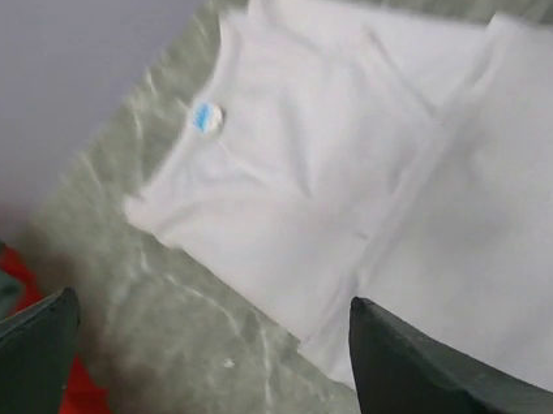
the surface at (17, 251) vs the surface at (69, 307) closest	the surface at (69, 307)
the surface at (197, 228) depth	414 millimetres
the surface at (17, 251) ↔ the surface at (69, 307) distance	415 millimetres
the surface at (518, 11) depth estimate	366 millimetres
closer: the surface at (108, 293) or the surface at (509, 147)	the surface at (509, 147)
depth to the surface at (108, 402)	392 millimetres
